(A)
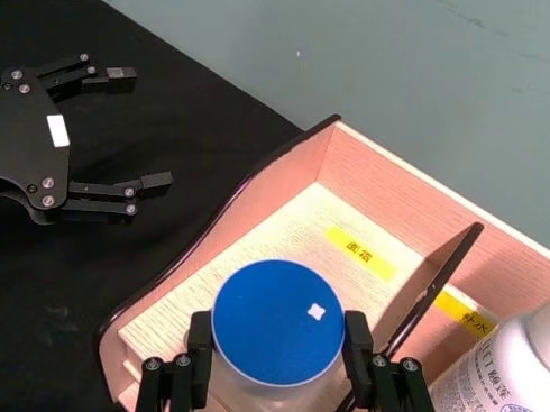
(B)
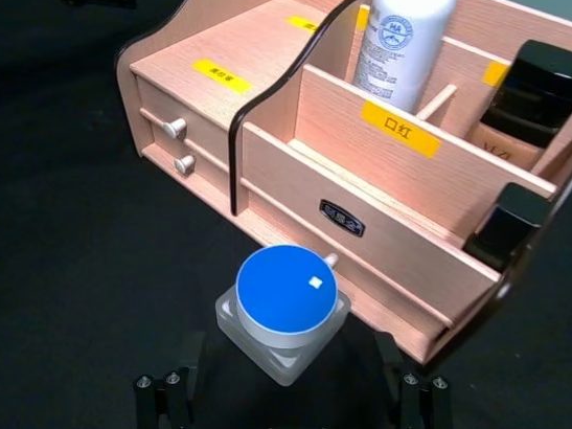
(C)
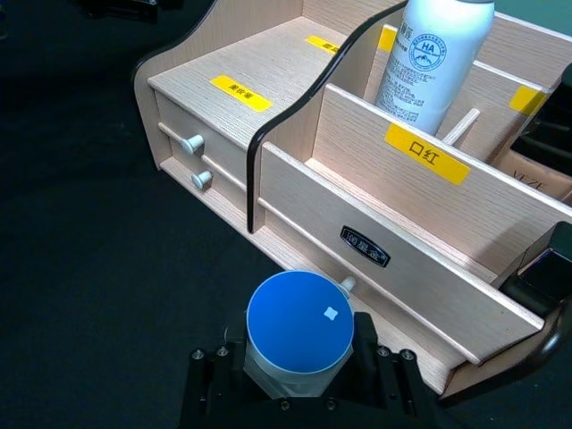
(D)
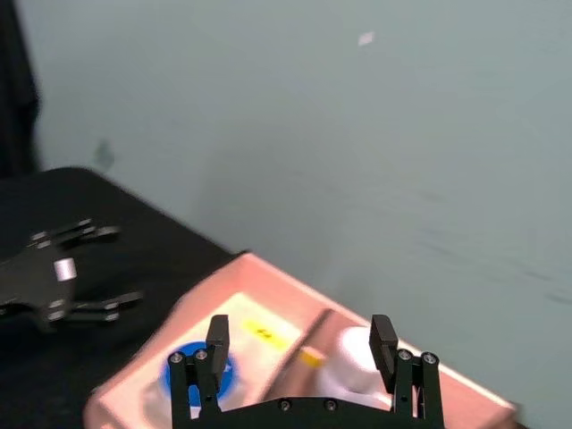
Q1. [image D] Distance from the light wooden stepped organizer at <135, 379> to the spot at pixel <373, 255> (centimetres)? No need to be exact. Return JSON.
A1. {"answer_cm": 32}

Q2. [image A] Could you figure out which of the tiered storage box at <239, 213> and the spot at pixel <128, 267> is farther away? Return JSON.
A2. {"answer": "spot at pixel <128, 267>"}

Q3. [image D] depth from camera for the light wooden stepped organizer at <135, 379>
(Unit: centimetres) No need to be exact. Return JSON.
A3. {"answer_cm": 29}

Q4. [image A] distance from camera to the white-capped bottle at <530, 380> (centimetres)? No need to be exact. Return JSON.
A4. {"answer_cm": 16}

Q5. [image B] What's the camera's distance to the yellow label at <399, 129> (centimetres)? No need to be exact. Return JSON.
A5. {"answer_cm": 24}

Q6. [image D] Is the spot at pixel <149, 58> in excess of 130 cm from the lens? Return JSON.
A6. {"answer": false}

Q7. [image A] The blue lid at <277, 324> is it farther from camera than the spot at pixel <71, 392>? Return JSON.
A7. {"answer": false}

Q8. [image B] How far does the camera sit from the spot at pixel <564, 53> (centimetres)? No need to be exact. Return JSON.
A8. {"answer_cm": 21}

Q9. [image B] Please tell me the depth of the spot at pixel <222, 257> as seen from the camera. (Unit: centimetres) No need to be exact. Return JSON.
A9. {"answer_cm": 29}

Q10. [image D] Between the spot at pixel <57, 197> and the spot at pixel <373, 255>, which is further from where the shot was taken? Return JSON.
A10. {"answer": "spot at pixel <57, 197>"}

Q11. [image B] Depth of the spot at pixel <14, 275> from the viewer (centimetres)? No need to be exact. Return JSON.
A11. {"answer_cm": 27}

